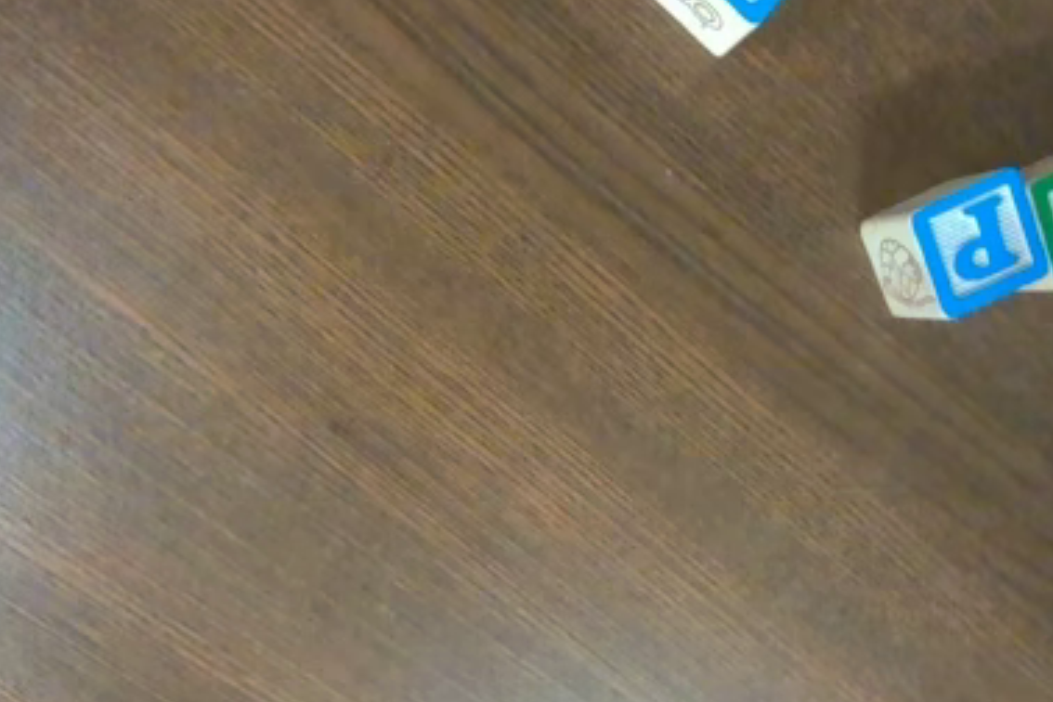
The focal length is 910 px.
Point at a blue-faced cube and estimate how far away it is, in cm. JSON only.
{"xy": [954, 243], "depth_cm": 22.9}
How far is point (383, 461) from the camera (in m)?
0.27
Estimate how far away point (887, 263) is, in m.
0.25
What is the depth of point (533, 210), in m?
0.26
